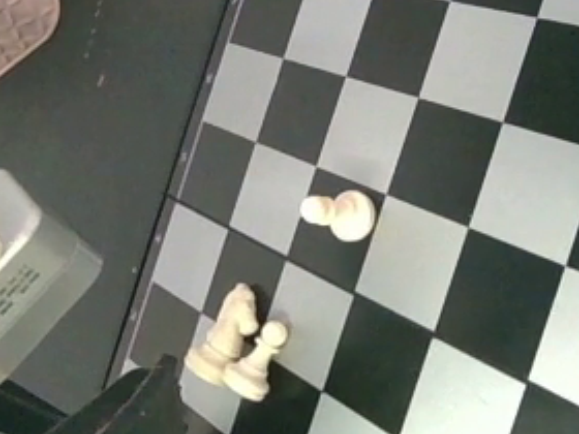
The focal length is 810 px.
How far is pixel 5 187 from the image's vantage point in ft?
0.67

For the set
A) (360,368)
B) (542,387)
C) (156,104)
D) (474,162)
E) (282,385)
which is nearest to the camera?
(542,387)

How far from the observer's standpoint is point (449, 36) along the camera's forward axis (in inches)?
9.43

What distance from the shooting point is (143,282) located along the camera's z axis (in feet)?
1.07

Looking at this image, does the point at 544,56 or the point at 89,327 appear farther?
the point at 89,327

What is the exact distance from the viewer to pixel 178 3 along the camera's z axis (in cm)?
35.9

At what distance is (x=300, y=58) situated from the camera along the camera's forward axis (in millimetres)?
282

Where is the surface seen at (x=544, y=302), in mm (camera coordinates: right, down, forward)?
(67, 23, 211)

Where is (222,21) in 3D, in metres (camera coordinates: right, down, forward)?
(-0.026, -0.076, 0.314)

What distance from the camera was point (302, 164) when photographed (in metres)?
0.28

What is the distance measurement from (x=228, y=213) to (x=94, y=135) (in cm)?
12.2

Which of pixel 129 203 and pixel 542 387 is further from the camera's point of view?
pixel 129 203

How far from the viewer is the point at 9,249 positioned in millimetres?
196

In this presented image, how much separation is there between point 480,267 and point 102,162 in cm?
21.5

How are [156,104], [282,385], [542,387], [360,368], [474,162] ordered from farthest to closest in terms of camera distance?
[156,104], [282,385], [360,368], [474,162], [542,387]

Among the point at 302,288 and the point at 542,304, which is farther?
the point at 302,288

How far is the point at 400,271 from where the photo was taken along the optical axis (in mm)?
244

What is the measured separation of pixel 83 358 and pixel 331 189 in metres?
0.17

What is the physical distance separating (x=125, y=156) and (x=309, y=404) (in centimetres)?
16.1

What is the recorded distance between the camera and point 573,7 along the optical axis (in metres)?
0.21

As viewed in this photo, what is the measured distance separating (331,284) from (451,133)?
6.2 cm

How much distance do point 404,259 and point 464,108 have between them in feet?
0.16

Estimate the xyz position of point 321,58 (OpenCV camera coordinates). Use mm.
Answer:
(11, -54, 275)
